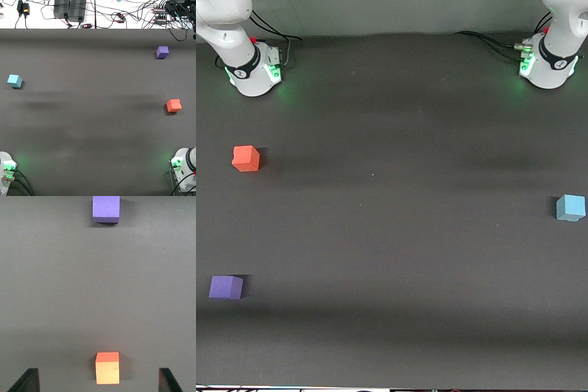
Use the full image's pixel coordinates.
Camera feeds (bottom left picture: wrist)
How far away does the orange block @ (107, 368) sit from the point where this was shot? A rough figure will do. Approximately 0.52 m.
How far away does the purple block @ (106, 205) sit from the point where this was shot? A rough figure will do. Approximately 0.48 m.
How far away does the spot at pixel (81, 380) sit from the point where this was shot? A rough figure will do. Approximately 0.59 m.
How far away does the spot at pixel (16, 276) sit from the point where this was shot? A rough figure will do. Approximately 0.57 m.
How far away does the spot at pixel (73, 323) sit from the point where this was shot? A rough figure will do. Approximately 0.57 m.
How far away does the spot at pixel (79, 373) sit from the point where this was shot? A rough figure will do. Approximately 0.59 m.
